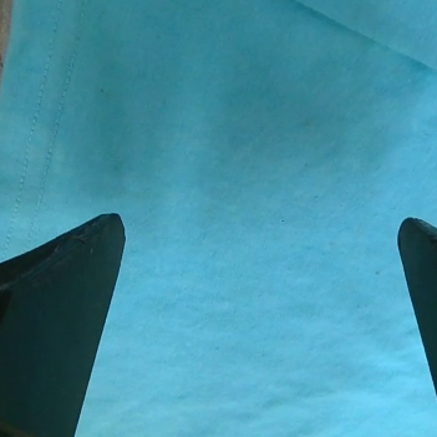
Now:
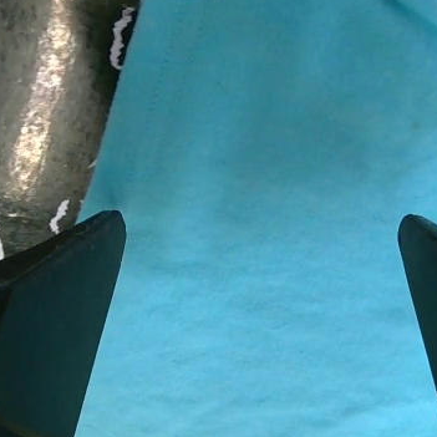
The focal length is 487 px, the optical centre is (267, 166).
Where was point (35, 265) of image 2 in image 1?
on the gripper
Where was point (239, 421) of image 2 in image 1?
[231, 421]
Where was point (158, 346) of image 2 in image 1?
[148, 359]
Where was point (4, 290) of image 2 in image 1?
on the gripper
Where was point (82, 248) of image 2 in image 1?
on the gripper
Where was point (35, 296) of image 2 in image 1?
on the gripper
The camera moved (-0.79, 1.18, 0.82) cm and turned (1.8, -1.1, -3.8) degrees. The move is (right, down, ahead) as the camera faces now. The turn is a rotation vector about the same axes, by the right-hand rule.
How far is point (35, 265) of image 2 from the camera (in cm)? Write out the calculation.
Same point in image 1: it moves with the camera, so can't triangulate
Depth by eye: about 9.8 cm
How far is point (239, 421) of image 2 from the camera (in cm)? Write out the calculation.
Same point in image 1: (231, 421)
Lens distortion: small
Without the rotation = (231, 421) rotated by (-1.8, 1.1, 3.8) degrees = (222, 438)
Parallax in x = 222 - 239 = -17 px
Pixels from centre = 222 - 267 = -45 px
Depth = (focal length * move right - pixels from centre * move ahead) / parallax = (487 * (-0.79) - (-45) * 0.82) / (-17) = (-384.73 - (-36.9)) / (-17) = -347.83 / (-17) = 20.5 cm
